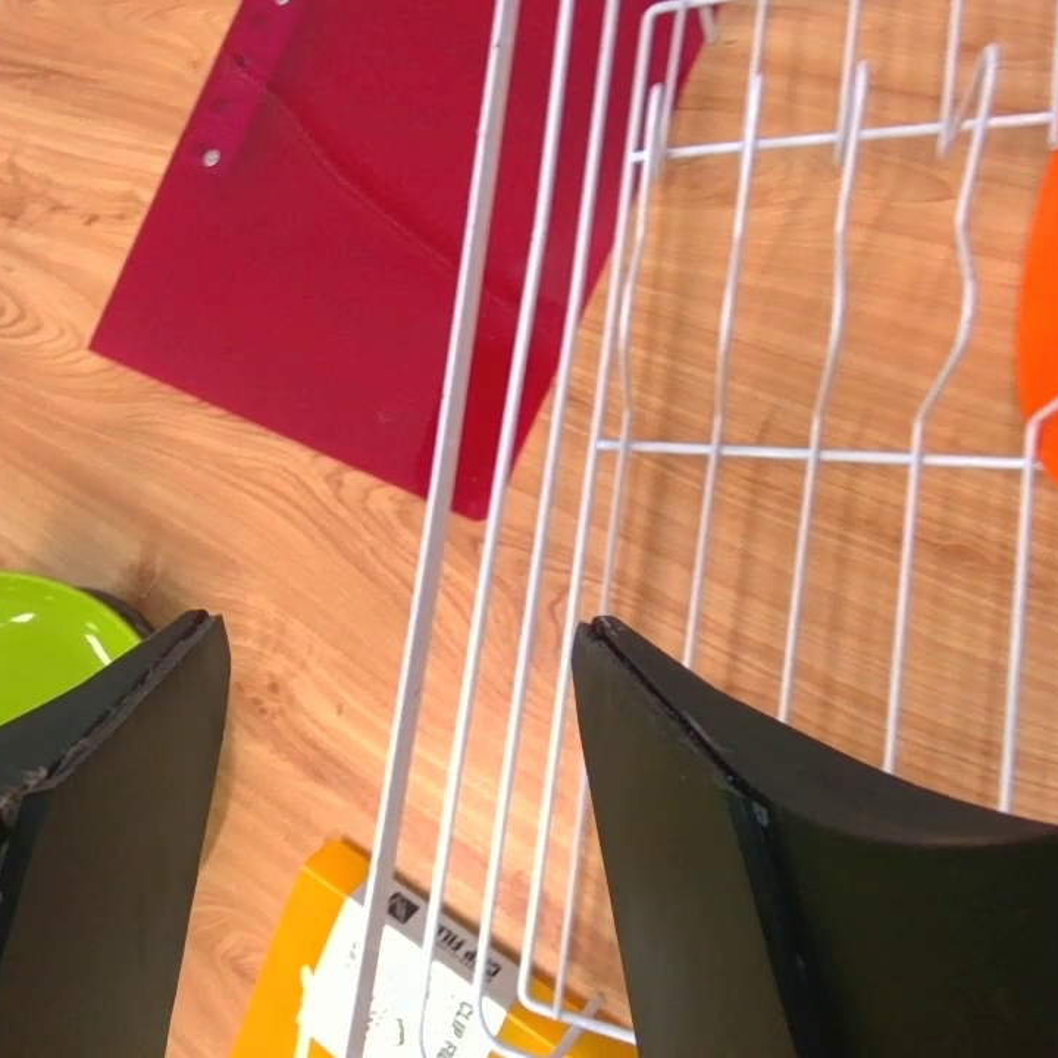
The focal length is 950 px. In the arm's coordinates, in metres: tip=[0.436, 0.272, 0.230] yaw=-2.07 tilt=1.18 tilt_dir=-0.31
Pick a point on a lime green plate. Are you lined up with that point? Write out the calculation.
Lime green plate: pixel (19, 629)
Where the gripper would land if lowered straight down: (659, 708)
Gap right in the image ≈ -0.274 m
Gap up in the image ≈ 0.042 m
Image right, in the arm's axes = (cos(yaw), sin(yaw)) = (cos(-2.07), sin(-2.07)) = (-0.479, -0.878)
Image up, in the arm's axes = (-sin(yaw), cos(yaw)) = (0.878, -0.479)
Move = gap right * image right + gap up * image up = -0.274 * (-0.479, -0.878) + 0.042 * (0.878, -0.479) = (0.168, 0.220) m
New position = tip + move = (0.436, 0.272) + (0.168, 0.220) = (0.604, 0.492) m
Length of the move = sqrt(0.168^2 + 0.220^2) = 0.277 m
Lined up (within 0.02 m)? 0.277 >= 0.02, so no
